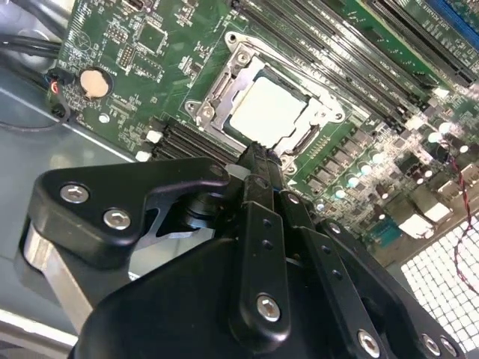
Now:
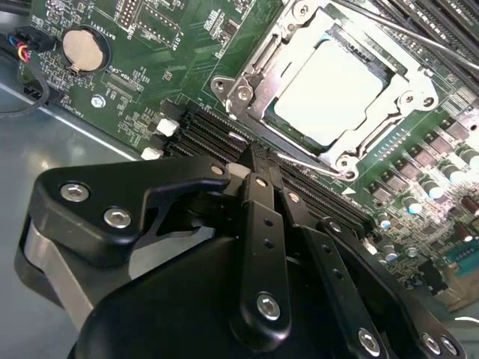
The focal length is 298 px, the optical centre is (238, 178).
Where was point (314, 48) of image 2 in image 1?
[253, 81]
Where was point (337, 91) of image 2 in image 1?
[272, 110]
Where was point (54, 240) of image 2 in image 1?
on the gripper
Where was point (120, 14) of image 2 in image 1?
[120, 59]
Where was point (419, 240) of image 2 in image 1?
[350, 220]
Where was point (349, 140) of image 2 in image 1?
[286, 144]
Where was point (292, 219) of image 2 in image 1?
on the gripper
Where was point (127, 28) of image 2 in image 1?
[125, 68]
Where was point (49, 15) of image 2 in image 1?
[71, 59]
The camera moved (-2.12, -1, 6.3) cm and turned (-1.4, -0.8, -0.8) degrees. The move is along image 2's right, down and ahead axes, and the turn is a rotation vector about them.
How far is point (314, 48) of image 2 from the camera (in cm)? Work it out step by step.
Match in image 1: (253, 81)
Lens distortion: small
With the camera's turn undone = (253, 81) rotated by (1.4, 0.8, 0.8) degrees = (259, 73)
Parallax in x = 259 − 314 = -55 px
Pixels from centre = 259 − 238 = 21 px
Depth = (focal length × move right − pixels from centre × move ahead) / parallax = (298 × (-2.12) − 21 × 6.3) / (-55) = (-631.76 − 132.3) / (-55) = -764.06 / (-55) = 13.9 cm
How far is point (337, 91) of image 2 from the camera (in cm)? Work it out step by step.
Match in image 1: (272, 110)
Lens distortion: small
With the camera's turn undone = (272, 110) rotated by (1.4, 0.8, 0.8) degrees = (277, 103)
Parallax in x = 277 − 337 = -60 px
Pixels from centre = 277 − 238 = 39 px
Depth = (focal length × move right − pixels from centre × move ahead) / parallax = (298 × (-2.12) − 39 × 6.3) / (-60) = (-631.76 − 245.7) / (-60) = -877.46 / (-60) = 14.6 cm
